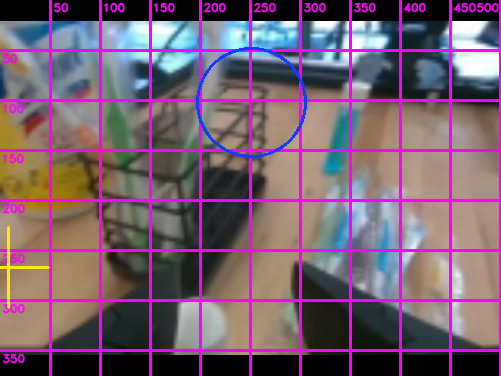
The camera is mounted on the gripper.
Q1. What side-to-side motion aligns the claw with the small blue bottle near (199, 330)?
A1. left by 0.014 meters

